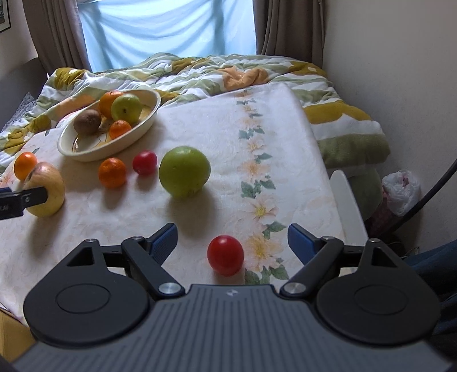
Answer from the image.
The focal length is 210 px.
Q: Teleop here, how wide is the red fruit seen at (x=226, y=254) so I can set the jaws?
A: 0.029m
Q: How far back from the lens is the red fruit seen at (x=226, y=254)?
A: 0.152m
